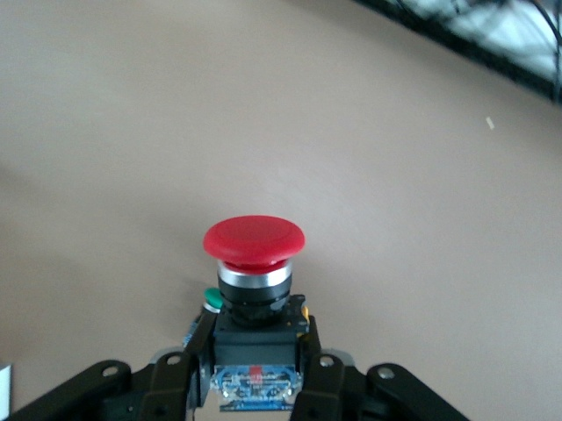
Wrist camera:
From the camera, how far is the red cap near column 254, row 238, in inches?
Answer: 5.2 inches.
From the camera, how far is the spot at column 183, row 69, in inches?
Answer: 16.5 inches.
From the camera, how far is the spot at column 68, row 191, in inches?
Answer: 16.6 inches.
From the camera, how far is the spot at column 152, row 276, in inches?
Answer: 16.5 inches.
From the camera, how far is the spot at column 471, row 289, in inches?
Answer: 16.2 inches.
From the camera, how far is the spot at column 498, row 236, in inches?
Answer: 16.2 inches.
